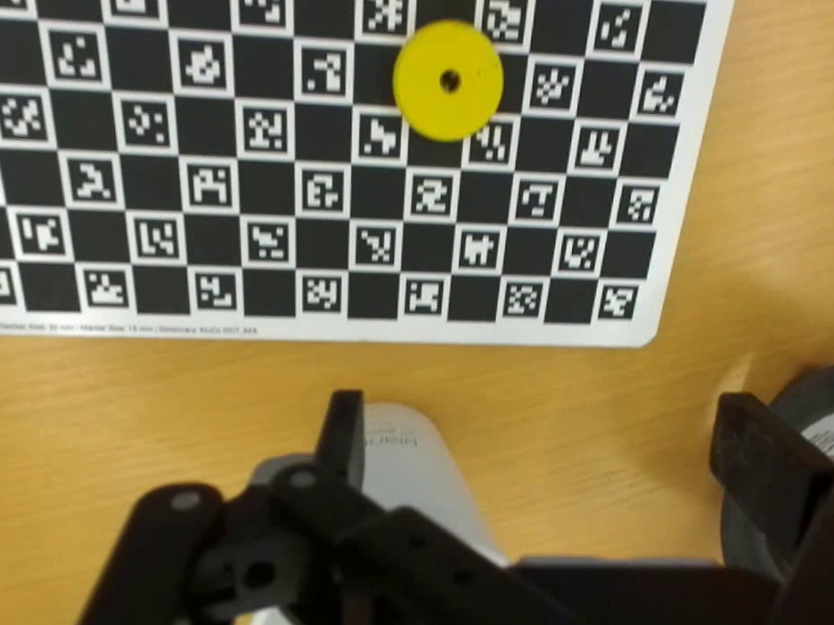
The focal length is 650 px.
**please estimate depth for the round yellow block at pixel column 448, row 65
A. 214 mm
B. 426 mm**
A. 214 mm

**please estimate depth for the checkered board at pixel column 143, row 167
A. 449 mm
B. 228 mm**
B. 228 mm

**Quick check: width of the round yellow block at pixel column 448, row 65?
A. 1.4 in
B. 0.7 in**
A. 1.4 in

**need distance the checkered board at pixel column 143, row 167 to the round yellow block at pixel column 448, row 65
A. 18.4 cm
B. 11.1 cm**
B. 11.1 cm

